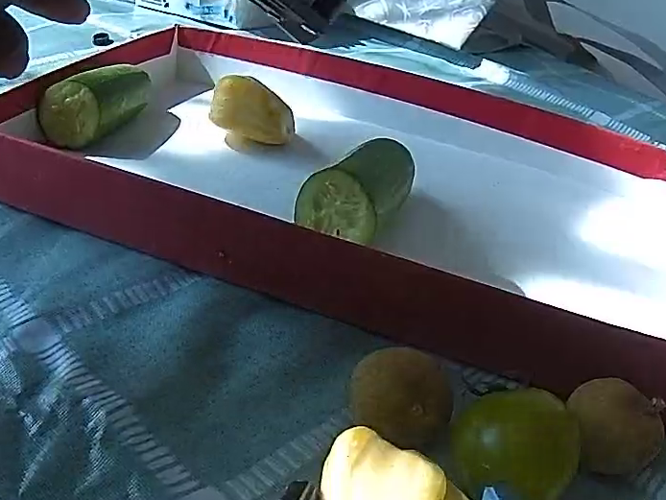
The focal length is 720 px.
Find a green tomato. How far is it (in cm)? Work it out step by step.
Position in the image: (520, 440)
Edges: (453, 450), (580, 450)
Span in pixels = 580 − 453 = 127 px
Actual span ≈ 3.4 cm
Depth = focal length × actual span / span in pixels = 720 × 3.4 / 127 = 19.3 cm
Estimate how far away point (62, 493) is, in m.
0.165
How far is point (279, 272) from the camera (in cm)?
24.1
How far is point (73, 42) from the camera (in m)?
0.454
